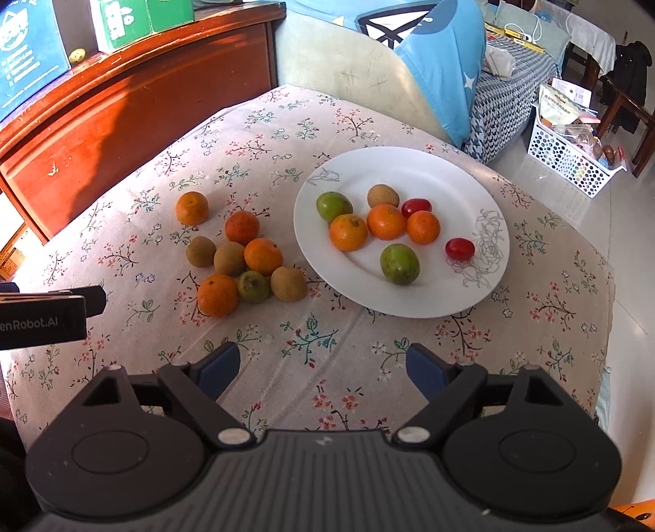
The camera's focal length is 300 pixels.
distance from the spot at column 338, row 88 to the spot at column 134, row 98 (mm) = 296
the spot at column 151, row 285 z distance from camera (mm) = 250
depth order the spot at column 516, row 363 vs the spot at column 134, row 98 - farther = spot at column 134, row 98
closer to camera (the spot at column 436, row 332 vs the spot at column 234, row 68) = spot at column 436, row 332
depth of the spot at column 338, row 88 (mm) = 402
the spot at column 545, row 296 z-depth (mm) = 236
